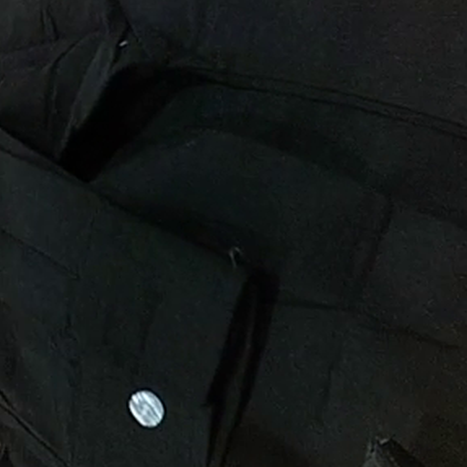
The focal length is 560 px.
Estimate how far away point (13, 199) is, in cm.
19.8
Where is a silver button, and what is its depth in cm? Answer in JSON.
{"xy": [145, 407], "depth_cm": 16.5}
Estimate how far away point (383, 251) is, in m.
0.129
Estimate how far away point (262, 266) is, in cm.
14.8
